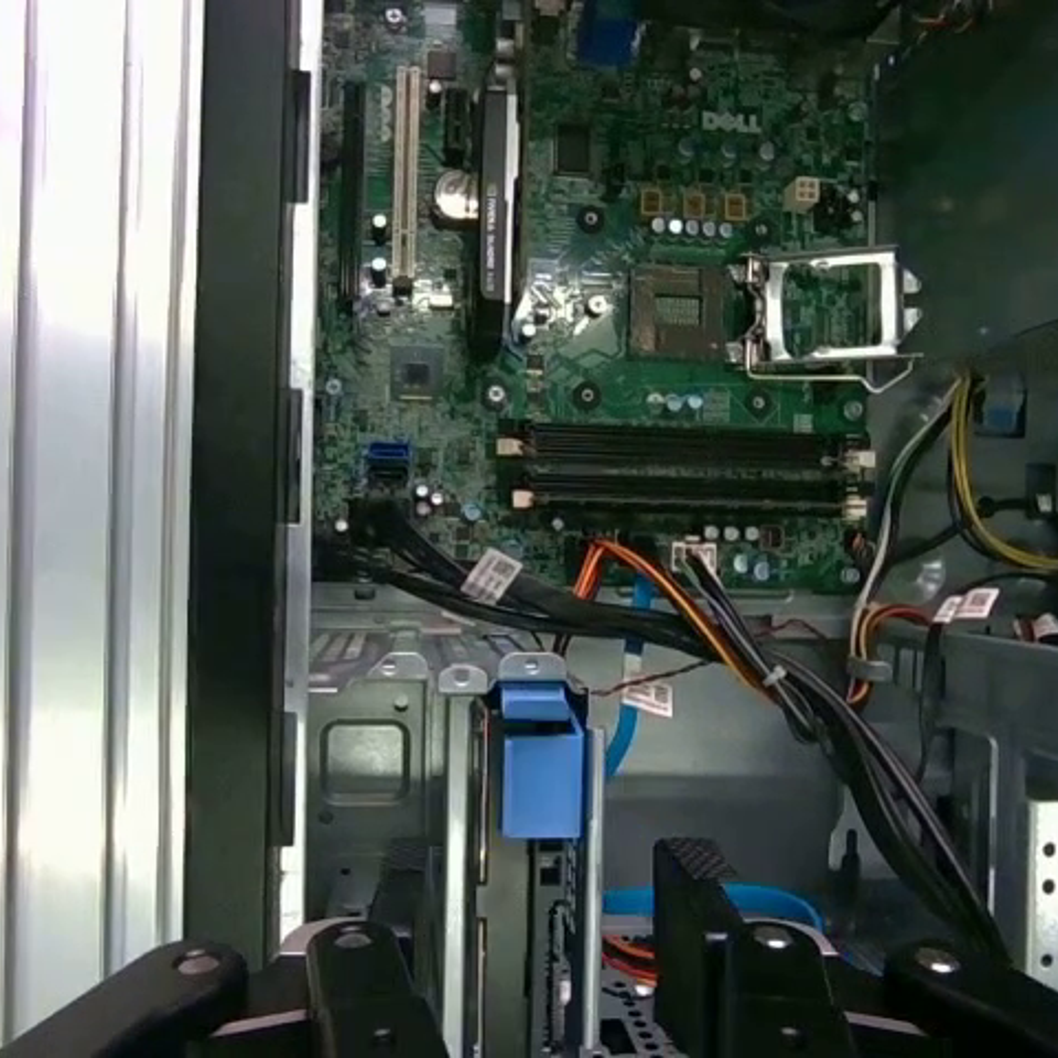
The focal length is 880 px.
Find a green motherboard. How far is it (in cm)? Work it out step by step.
Location: (679, 155)
Edges: (587, 534), (599, 55)
Span in pixels = √((599 − 587)² + (534 − 55)²) = 479 px
Actual span ≈ 20.4 cm
Distance from the camera = focal length × actual span / span in pixels = 880 × 20.4 / 479 = 37.5 cm
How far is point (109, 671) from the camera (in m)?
0.365
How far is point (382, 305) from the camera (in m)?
0.357
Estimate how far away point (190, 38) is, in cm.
37.1
